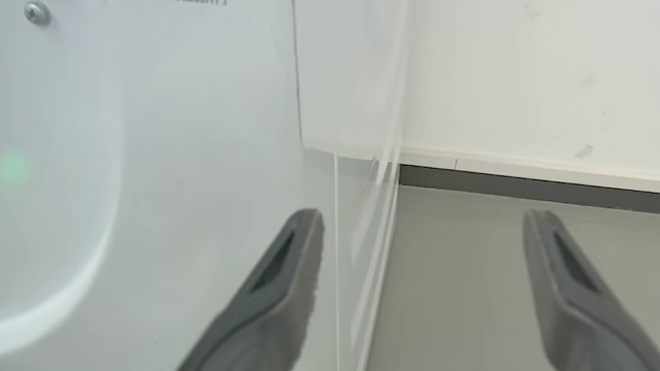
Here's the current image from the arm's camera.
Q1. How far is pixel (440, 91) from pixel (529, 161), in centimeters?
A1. about 19.1 centimeters

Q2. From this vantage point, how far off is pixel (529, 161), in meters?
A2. about 0.813 meters

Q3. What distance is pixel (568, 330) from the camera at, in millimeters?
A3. about 79 millimeters

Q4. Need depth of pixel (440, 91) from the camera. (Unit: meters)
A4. about 0.798 meters

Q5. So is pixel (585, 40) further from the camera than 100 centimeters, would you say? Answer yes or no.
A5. no

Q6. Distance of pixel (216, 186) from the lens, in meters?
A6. about 0.212 meters

